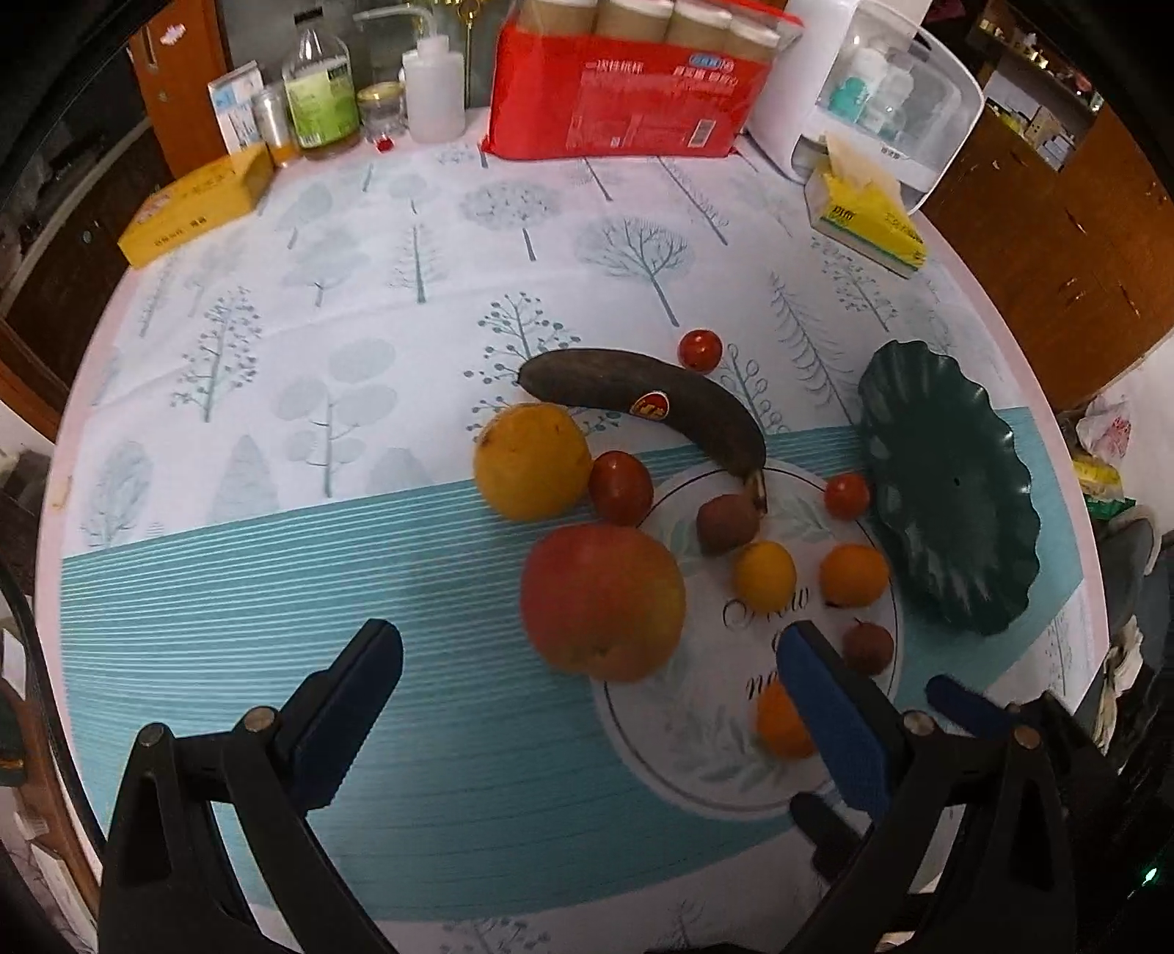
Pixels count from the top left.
Q1. If the arm must approach the yellow tissue pack at pixel 853,200 from the side without crossing over the apple at pixel 601,588 in the image, should it come from the right or left?
A1. right

Q2. If the yellow tissue pack at pixel 853,200 and the apple at pixel 601,588 were towed in a line straight toward the camera, would the yellow tissue pack at pixel 853,200 be in front?
A2. no

Q3. Which way would a fan aimed from the dark banana at pixel 629,382 at the yellow tissue pack at pixel 853,200 push the air, right or left as seen by the camera?
A3. right

Q4. To set a cup down as far from the dark green scalloped plate at pixel 952,478 as possible, which side of the image should it go on, left or right?
A4. left

